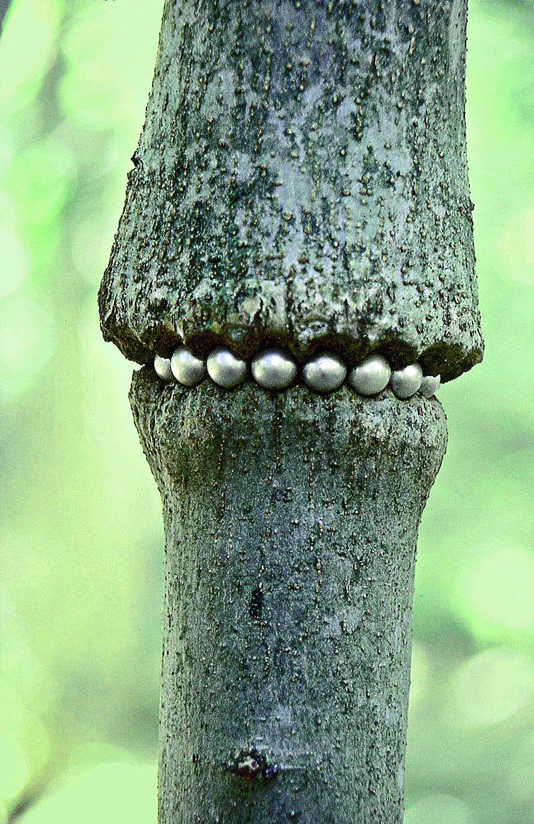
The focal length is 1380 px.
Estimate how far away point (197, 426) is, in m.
0.303
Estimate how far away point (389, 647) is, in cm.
30.7
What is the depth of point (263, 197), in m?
0.297
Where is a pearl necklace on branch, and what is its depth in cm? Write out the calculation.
Pixel: (287, 373)
Opposite edges: (154, 363), (438, 381)
Size in pixels = √((438 − 154)² + (381 − 363)²) = 285 px
Physical size ≈ 6.2 cm
Depth = focal length × physical size ÷ size in pixels = 1380 × 6.2 ÷ 285 = 30.0 cm
